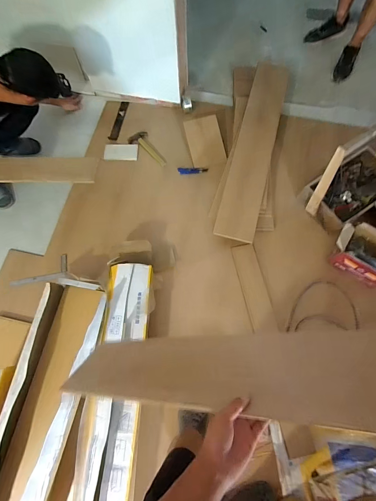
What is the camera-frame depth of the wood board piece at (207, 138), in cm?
152.7
